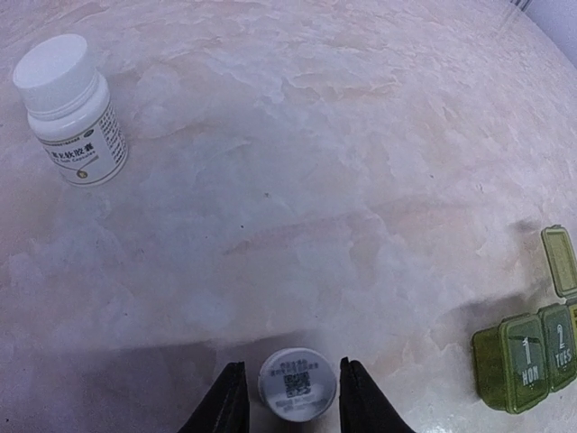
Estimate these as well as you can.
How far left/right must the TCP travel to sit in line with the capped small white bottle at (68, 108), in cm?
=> Should be 7.3 centimeters left.
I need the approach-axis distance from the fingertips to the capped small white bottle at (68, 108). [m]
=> It's 0.027 meters.
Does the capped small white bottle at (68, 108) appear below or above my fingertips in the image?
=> The capped small white bottle at (68, 108) appears above the fingertips in the image.
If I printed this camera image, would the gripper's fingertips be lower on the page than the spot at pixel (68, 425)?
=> No.
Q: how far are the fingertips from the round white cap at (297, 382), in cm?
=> 0.3 centimeters from the fingertips.
